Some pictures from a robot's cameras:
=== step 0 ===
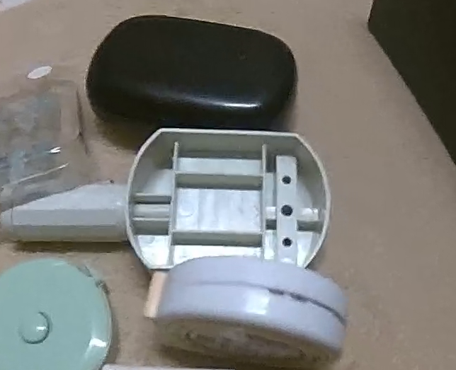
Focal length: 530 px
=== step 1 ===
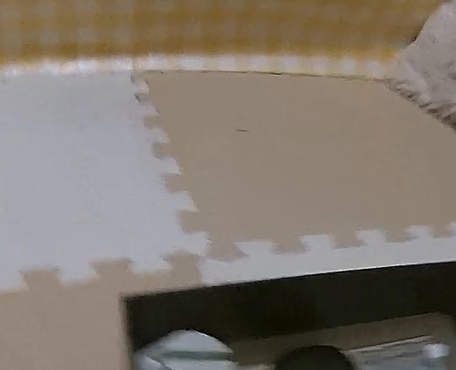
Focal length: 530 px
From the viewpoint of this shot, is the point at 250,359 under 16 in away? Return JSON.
{"result": true}
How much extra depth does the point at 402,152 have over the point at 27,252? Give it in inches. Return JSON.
{"result_in": 7.2}
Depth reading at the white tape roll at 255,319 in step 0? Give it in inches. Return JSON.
{"result_in": 4.6}
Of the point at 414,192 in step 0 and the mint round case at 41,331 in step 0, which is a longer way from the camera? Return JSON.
{"result": "point at 414,192 in step 0"}
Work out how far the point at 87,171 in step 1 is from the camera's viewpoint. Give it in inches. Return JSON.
{"result_in": 16.2}
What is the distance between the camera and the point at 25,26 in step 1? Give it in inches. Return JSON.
{"result_in": 19.7}
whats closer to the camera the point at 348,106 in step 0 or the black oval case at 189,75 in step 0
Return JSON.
{"result": "black oval case at 189,75 in step 0"}
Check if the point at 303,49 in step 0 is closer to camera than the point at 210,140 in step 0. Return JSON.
{"result": false}
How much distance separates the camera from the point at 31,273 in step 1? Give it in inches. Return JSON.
{"result_in": 12.4}
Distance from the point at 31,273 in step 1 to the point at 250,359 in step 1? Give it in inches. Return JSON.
{"result_in": 5.9}
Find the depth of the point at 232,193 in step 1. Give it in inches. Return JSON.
{"result_in": 16.3}
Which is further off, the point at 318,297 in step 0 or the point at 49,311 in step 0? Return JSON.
{"result": "point at 49,311 in step 0"}
